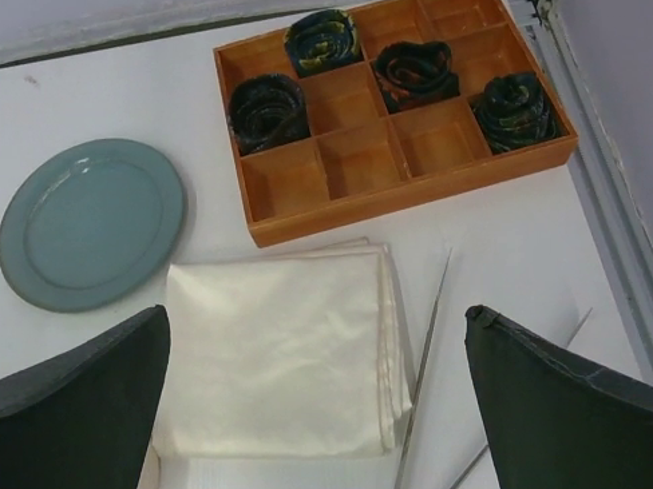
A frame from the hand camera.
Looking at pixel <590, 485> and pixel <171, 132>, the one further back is pixel <171, 132>.
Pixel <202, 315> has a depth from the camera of 52.3 cm.
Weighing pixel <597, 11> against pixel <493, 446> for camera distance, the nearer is pixel <493, 446>.
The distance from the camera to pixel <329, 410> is 46.5 cm.
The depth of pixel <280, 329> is 50.7 cm.
